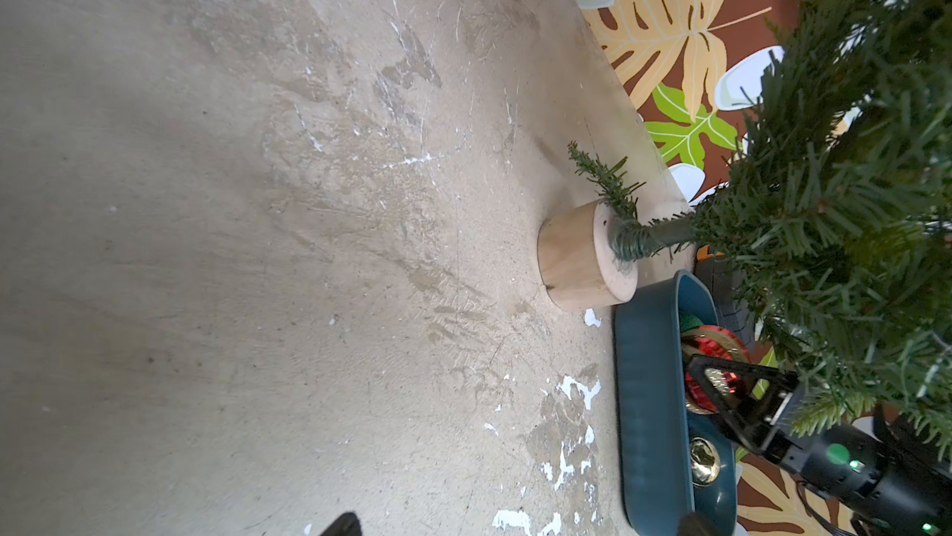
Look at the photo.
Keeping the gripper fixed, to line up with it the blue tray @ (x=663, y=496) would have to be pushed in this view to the left.
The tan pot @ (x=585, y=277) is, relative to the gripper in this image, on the right.
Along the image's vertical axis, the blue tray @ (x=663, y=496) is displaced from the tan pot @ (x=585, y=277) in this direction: down.
